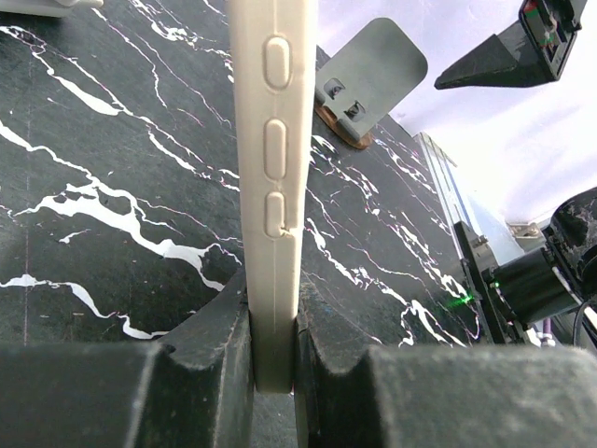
the spot at 179,137 depth from viewpoint:
7.9 in
the spot at 393,308 camera range:
10.3 in
depth reading for the spot at 70,281:
4.8 in
the spot at 131,175 camera distance:
6.5 in
depth difference (the spot at 423,162 farther than the spot at 126,317):
16.0 in
